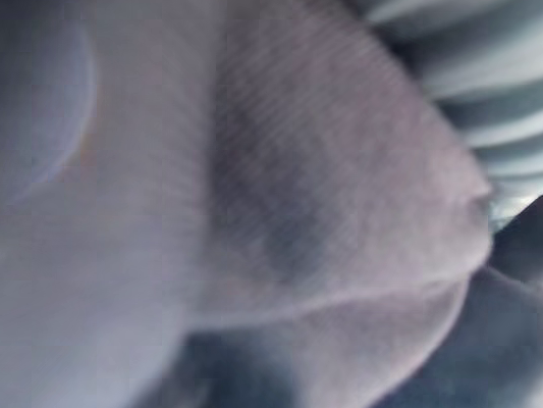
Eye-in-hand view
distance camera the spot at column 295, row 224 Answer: I'd say 2.7 in.
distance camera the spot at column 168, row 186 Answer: I'd say 2.2 in.
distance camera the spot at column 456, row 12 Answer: I'd say 2.3 in.
